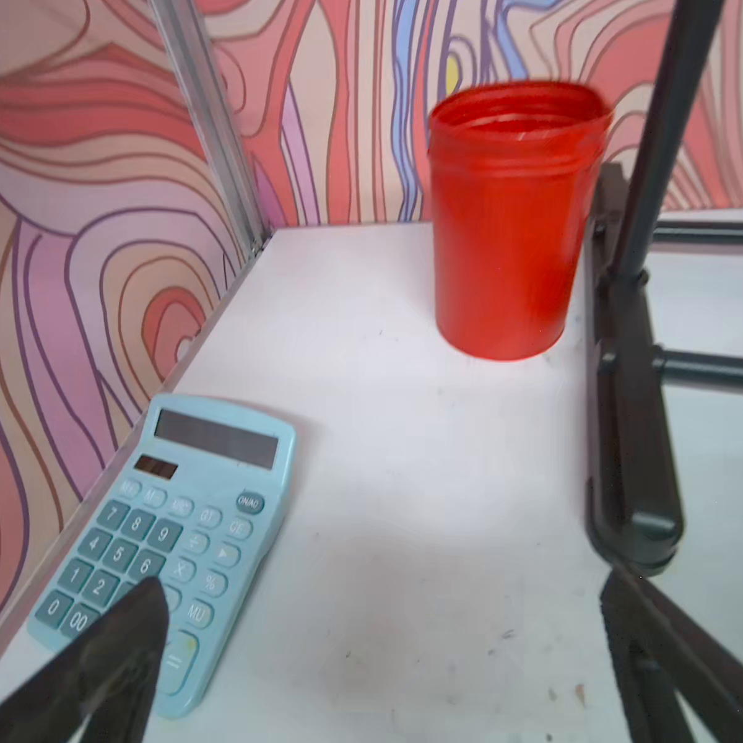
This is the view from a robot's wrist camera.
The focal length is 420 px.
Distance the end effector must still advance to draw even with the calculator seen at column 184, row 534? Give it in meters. Around 0.110 m
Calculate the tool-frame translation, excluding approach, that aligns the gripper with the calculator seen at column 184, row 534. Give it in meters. 0.105 m to the left; 0.100 m down
